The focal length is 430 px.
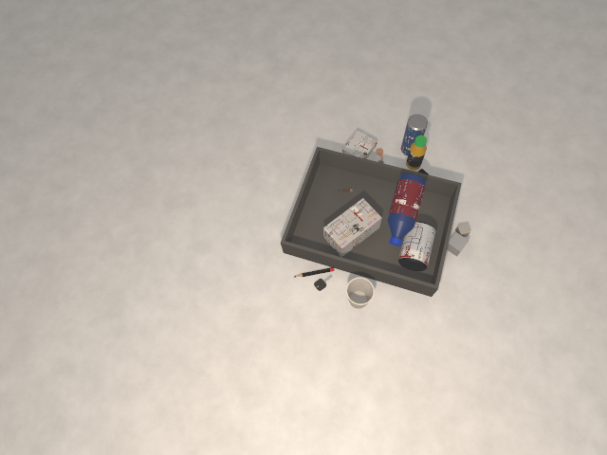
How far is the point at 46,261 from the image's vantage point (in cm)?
119.1

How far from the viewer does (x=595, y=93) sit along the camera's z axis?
1295 millimetres

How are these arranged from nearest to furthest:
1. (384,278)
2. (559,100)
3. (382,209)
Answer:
(384,278) < (382,209) < (559,100)

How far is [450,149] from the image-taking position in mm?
1249

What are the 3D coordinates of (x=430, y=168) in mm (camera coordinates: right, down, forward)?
(365, -171, 1229)

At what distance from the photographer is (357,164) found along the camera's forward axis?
119.1 centimetres

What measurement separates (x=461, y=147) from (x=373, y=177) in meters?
0.281

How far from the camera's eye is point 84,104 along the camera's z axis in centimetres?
140.0

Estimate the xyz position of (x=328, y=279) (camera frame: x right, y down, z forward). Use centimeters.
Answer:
(6.6, 13.4, 111.5)

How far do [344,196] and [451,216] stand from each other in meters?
0.295

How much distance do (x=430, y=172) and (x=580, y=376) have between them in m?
0.628

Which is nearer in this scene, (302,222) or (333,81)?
(302,222)

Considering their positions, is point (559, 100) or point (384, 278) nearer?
point (384, 278)

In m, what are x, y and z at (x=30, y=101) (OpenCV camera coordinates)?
(-0.882, -0.408, 1.419)

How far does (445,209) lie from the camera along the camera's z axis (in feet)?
3.846

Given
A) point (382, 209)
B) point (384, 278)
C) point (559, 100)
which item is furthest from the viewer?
point (559, 100)

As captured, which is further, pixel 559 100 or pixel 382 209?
pixel 559 100

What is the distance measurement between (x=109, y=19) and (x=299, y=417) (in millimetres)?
1469

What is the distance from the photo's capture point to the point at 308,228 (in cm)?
117.5

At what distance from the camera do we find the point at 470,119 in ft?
4.217

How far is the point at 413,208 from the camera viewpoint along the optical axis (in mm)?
1051

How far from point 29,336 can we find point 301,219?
754mm

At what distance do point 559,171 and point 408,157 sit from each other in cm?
43.0
